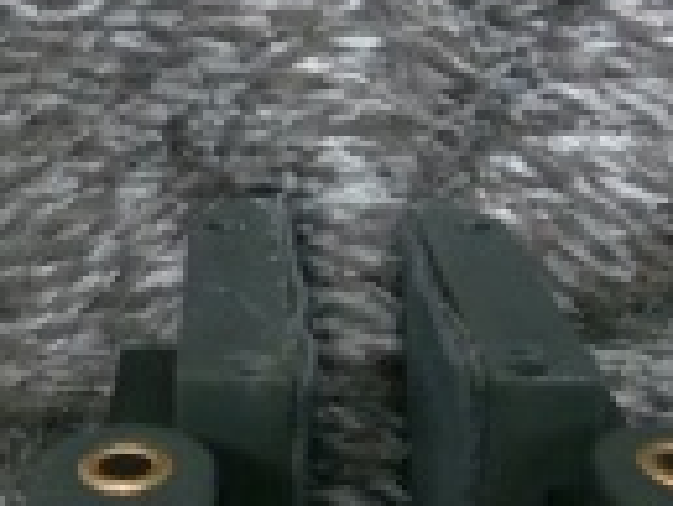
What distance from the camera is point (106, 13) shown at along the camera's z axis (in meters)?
0.113

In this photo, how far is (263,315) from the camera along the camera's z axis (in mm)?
87

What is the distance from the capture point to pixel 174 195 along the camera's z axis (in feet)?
0.378

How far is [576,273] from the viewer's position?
0.123 metres

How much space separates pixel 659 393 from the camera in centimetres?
12.1

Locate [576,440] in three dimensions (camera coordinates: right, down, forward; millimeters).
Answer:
(17, 13, 82)

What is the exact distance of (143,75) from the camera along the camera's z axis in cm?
11.4

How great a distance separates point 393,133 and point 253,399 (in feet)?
0.160

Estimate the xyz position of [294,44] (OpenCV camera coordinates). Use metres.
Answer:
(-0.005, -0.022, 0.116)

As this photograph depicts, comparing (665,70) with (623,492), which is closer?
(623,492)

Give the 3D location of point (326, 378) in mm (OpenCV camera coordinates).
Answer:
(-1, 11, 105)

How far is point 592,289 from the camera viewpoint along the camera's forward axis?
0.409 feet

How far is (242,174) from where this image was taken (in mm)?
117

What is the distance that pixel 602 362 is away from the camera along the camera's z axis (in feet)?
0.406

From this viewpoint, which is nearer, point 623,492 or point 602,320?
point 623,492

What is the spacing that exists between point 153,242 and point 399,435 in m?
0.031

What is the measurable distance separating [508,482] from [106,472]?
0.093ft

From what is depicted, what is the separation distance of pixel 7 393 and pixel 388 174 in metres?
0.044

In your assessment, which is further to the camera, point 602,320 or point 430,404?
point 602,320
